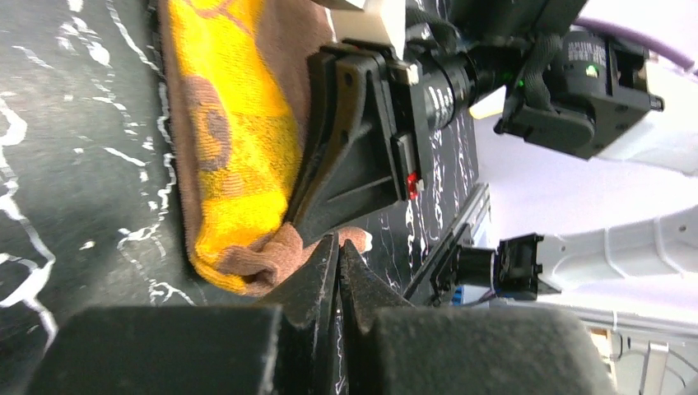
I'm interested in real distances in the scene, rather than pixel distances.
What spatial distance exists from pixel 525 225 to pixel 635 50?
603 mm

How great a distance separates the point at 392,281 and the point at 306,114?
8.95 inches

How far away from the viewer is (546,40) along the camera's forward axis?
0.701 feet

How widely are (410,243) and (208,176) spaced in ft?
1.02

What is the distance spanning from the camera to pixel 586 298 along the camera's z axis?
0.78m

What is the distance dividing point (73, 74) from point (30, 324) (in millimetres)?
99

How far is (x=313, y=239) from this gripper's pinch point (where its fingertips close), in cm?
8.8

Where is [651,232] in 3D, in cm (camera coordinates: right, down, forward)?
(33.3, 3.4, 37.9)

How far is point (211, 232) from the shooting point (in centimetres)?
18.0

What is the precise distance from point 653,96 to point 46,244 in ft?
1.12

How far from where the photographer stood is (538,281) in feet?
1.57

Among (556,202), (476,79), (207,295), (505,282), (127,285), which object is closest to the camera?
(127,285)

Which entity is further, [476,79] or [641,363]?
[641,363]

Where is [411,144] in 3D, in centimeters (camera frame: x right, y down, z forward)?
(4.3, -3.5, 22.2)

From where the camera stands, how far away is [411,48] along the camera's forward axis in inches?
8.76

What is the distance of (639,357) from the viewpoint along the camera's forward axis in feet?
2.47

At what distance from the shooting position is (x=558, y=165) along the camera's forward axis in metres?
0.70

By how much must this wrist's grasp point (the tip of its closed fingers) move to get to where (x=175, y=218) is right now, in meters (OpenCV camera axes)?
(-0.084, -0.010, 0.032)

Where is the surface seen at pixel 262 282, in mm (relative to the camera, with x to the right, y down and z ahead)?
(-43, 44, 192)

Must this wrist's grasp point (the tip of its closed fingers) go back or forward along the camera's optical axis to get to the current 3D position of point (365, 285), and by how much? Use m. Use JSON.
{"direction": "back", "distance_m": 0.056}

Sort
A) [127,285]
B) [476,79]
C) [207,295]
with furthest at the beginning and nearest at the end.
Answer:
[476,79] → [207,295] → [127,285]

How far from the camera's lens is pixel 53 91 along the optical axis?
0.454 feet

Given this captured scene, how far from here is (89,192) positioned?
0.15 metres

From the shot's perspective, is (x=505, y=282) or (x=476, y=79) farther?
(x=505, y=282)

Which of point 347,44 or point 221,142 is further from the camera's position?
point 347,44

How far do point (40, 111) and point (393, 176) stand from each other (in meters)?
0.18

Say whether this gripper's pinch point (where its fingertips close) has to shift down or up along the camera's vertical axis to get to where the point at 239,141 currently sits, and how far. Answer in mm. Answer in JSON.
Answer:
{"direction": "up", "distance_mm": 50}
